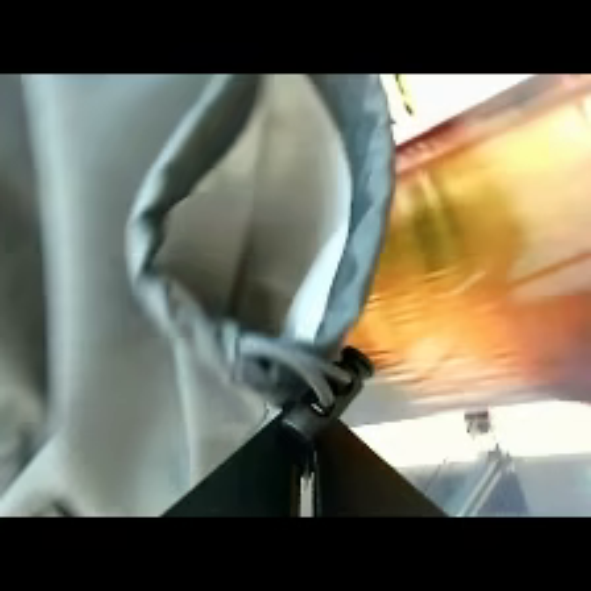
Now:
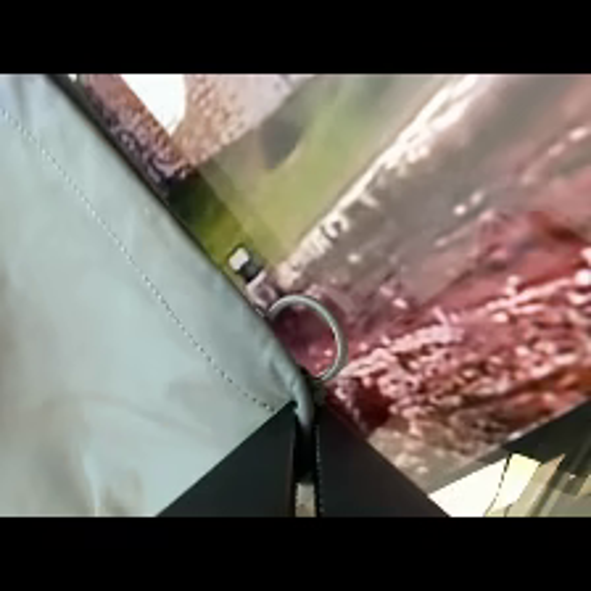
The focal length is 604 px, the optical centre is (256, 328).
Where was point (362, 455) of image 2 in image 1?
on the gripper
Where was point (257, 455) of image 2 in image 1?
on the gripper
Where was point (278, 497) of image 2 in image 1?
on the gripper
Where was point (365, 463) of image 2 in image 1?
on the gripper
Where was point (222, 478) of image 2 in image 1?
on the gripper
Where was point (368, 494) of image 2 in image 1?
on the gripper
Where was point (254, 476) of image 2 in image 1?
on the gripper
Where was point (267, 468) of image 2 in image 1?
on the gripper
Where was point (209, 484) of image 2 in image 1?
on the gripper
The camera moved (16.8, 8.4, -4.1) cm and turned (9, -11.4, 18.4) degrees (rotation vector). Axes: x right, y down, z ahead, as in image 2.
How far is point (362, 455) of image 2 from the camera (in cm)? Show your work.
In image 1: it moves with the camera, so can't triangulate
Depth by eye ≈ 12.8 cm
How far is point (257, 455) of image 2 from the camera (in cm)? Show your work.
In image 1: it moves with the camera, so can't triangulate
Depth by eye ≈ 12.8 cm
